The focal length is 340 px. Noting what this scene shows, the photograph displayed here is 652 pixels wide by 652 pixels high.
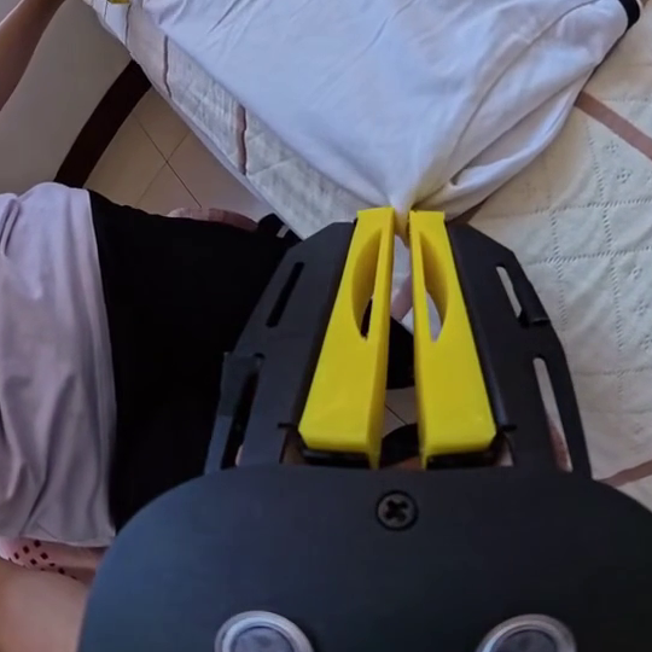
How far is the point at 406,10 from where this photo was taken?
138mm

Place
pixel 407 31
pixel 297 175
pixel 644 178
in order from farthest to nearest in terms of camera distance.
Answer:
1. pixel 297 175
2. pixel 407 31
3. pixel 644 178

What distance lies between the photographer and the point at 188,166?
0.994 m

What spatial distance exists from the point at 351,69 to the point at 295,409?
7.39 inches

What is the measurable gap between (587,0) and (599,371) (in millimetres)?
207

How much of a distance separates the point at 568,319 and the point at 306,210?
17.3 cm

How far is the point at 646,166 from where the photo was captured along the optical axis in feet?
0.340

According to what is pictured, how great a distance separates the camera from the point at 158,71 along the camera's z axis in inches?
12.38

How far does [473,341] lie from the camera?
0.074m

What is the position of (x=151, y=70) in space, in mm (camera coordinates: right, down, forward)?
(-246, -303, 331)

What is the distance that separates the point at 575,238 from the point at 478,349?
109mm

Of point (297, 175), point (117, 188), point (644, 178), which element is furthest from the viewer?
point (117, 188)

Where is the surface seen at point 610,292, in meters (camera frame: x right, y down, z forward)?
(0.134, -0.010, 0.123)

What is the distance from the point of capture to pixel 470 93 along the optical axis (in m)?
0.124

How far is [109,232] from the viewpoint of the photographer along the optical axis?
0.305m

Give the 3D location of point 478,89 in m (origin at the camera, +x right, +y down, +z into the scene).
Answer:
(0.069, -0.111, 0.122)

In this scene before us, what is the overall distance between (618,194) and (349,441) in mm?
166

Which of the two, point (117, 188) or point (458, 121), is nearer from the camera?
point (458, 121)

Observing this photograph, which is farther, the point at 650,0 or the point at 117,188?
the point at 117,188

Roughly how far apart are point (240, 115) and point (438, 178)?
17.6 centimetres

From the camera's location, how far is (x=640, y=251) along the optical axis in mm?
112

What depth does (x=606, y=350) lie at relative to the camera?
0.129 metres

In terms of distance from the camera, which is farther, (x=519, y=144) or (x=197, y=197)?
(x=197, y=197)
